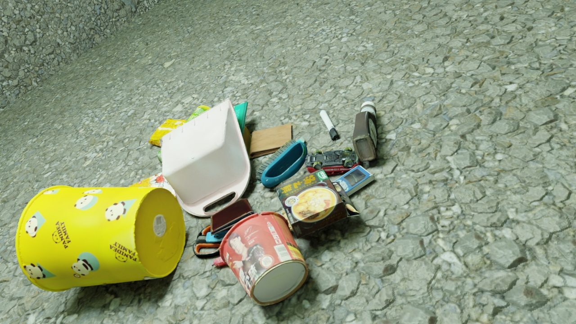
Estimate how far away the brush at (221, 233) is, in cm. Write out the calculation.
Edge pixels: (207, 232), (289, 220)
Actual size across the view: about 16.8 cm
Apparent size = sqrt((289 - 207)^2 + (232 - 220)^2) = 83 px
Focal length: about 410 px
Depth = focal length * actual size / apparent size = 410 * 16.8 / 83 = 83.0 cm
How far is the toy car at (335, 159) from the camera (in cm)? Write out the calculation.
Edge pixels: (304, 164), (359, 159)
Actual size across the view: about 12.0 cm
Apparent size = sqrt((359 - 304)^2 + (164 - 159)^2) = 55 px
Depth = focal length * actual size / apparent size = 410 * 12.0 / 55 = 89.5 cm
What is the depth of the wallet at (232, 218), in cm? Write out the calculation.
Edge pixels: (210, 227), (250, 205)
Actual size across the view: about 9.7 cm
Apparent size = sqrt((250 - 210)^2 + (227 - 205)^2) = 46 px
Depth = focal length * actual size / apparent size = 410 * 9.7 / 46 = 86.5 cm
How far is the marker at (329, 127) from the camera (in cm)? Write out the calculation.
Edge pixels: (321, 110), (336, 140)
Actual size across the view: about 8.6 cm
Apparent size = sqrt((336 - 321)^2 + (140 - 110)^2) = 34 px
Depth = focal length * actual size / apparent size = 410 * 8.6 / 34 = 103.7 cm
